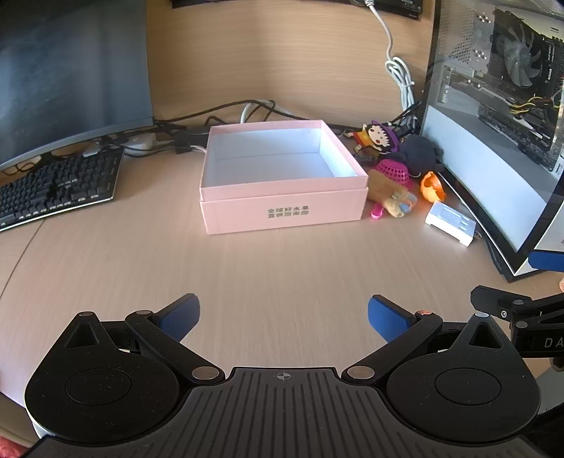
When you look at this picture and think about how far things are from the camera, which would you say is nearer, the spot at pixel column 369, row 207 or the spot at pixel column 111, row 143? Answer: spot at pixel column 369, row 207
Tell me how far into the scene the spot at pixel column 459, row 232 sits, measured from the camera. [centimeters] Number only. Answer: 29.6
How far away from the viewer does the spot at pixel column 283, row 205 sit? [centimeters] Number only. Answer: 29.6
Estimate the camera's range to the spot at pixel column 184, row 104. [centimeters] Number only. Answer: 47.5
